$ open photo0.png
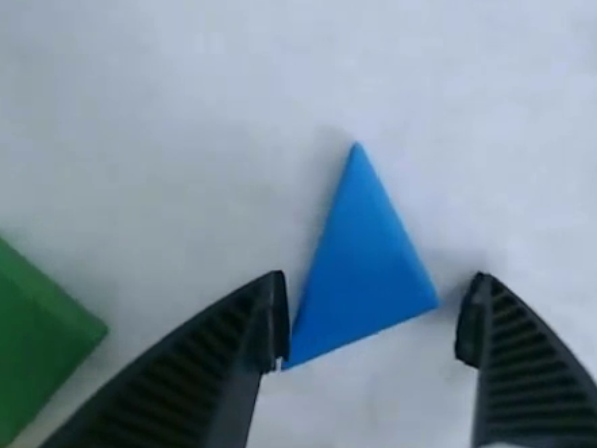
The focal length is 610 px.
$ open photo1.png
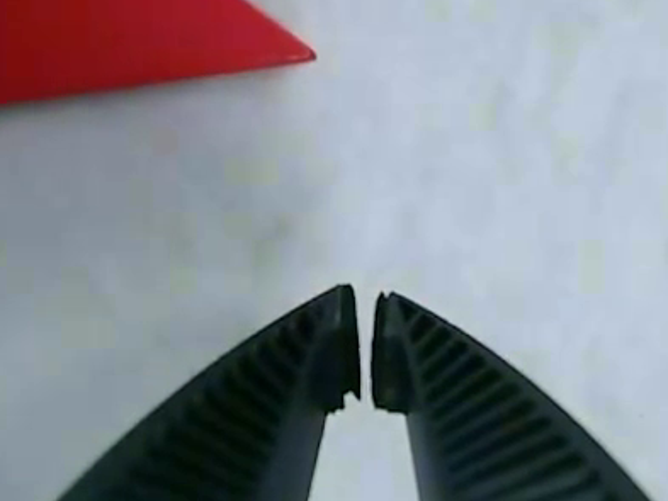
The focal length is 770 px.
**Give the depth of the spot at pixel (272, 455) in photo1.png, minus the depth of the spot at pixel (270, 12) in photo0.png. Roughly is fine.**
-28 mm

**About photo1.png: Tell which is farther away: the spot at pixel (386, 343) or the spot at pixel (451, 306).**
The spot at pixel (451, 306)

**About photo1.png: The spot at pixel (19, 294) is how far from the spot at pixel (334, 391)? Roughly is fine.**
58 mm

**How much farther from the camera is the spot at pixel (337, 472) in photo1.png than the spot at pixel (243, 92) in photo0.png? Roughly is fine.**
21 mm

